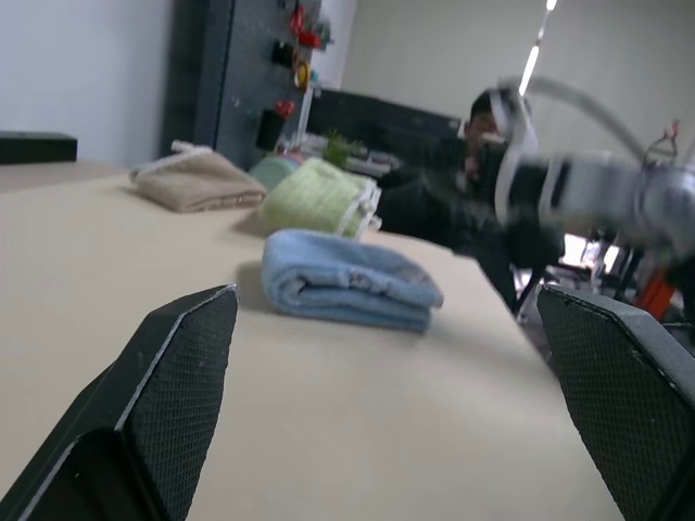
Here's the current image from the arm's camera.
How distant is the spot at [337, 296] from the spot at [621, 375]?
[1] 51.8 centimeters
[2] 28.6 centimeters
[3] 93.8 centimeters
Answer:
[2]
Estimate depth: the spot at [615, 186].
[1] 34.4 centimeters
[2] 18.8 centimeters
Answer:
[1]
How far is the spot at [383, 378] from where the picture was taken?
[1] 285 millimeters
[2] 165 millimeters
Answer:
[1]
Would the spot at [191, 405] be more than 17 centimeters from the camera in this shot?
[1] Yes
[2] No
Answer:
[2]
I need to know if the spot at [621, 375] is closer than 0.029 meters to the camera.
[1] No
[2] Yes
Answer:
[1]
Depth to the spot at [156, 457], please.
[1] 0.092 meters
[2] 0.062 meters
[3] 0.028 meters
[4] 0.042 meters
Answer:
[2]
